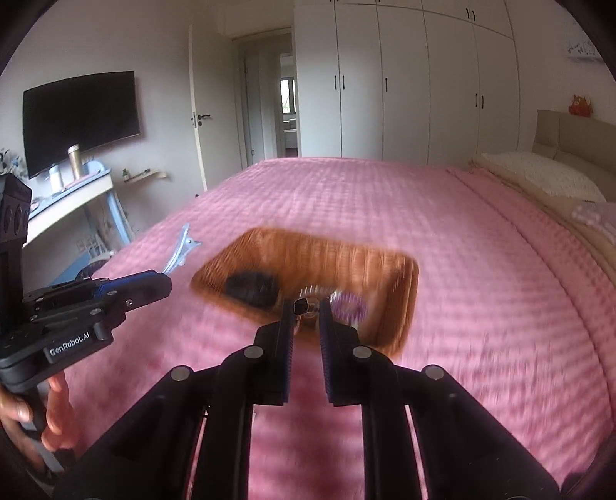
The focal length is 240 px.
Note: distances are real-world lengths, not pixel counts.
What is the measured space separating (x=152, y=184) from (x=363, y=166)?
1.655 metres

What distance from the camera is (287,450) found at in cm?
17.0

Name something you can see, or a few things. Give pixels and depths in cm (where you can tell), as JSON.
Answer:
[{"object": "ring", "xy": [304, 307]}, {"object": "basket", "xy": [347, 254], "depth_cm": 37.5}]

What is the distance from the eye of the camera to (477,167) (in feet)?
3.587

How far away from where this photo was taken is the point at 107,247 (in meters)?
1.254

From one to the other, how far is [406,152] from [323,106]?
0.817 metres

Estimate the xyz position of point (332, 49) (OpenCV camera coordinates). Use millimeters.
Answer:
(212, -1672, 1447)

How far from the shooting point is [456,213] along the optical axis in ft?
2.022

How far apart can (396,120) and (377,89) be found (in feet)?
1.026

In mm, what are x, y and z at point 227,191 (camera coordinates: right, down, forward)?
(-299, -221, 845)

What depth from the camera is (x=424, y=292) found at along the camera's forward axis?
1.158 ft

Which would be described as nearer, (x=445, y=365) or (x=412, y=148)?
(x=445, y=365)

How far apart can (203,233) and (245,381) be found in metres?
0.550

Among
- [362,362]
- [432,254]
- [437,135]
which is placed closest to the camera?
[362,362]

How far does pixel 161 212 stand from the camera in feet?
5.815

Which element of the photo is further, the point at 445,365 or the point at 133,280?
the point at 445,365

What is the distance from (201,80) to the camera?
1727 millimetres

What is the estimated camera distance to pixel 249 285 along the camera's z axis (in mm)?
307
